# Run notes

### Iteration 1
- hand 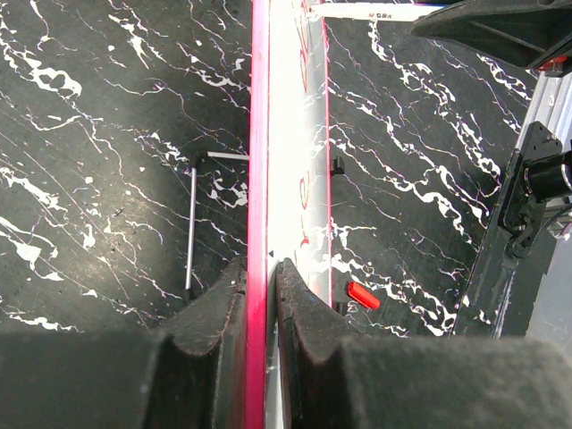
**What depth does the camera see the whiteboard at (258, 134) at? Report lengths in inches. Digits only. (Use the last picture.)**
5.1


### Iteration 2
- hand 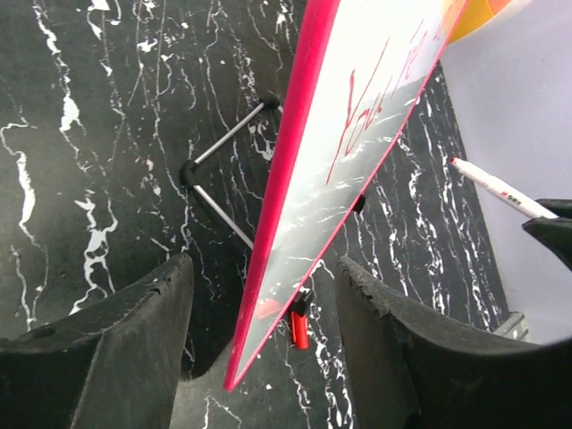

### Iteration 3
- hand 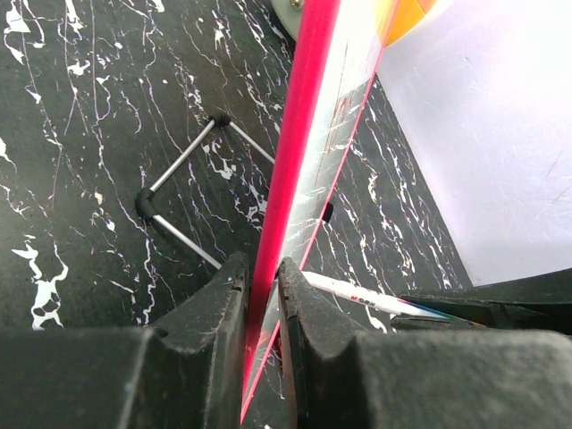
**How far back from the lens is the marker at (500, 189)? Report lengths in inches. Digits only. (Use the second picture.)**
10.2


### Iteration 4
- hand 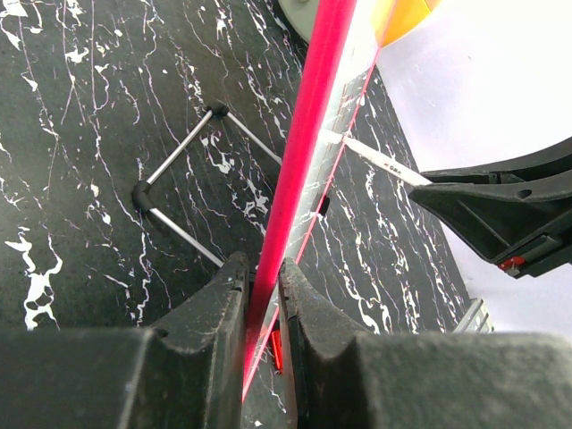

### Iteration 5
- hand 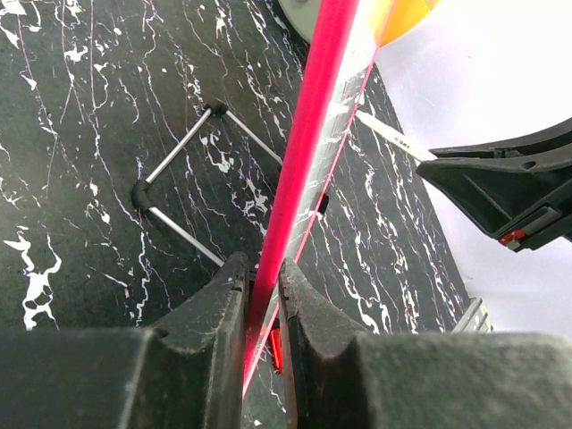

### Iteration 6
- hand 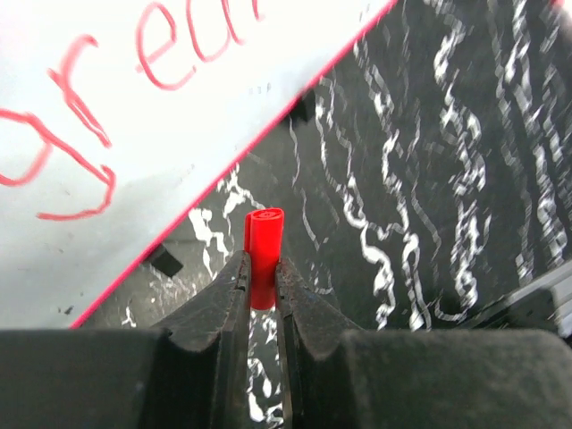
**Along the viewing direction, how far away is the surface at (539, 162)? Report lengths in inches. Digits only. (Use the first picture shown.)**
22.5

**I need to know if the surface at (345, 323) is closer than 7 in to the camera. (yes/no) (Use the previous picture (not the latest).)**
yes

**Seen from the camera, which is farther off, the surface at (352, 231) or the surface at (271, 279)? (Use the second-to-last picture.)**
surface at (352, 231)

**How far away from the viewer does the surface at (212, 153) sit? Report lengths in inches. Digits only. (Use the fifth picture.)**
14.3

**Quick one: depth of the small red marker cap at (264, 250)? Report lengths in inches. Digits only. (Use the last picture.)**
5.5

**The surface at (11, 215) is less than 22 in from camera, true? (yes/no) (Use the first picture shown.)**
yes

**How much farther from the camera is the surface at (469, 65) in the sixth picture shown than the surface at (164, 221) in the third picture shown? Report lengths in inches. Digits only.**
4.6

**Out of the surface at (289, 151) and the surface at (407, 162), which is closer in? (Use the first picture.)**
surface at (289, 151)

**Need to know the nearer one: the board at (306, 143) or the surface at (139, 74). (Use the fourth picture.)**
board at (306, 143)

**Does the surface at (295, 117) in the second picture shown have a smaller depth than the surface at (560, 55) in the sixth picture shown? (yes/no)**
yes

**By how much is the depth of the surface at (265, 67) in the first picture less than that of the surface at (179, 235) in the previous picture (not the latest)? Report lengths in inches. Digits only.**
6.8

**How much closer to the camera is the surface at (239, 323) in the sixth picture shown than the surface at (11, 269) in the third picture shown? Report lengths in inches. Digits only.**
4.5

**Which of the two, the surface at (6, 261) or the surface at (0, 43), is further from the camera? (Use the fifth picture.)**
surface at (0, 43)

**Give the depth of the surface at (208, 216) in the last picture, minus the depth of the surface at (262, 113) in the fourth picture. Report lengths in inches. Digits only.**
-6.1

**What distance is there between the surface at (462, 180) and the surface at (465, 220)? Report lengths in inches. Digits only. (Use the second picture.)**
3.2

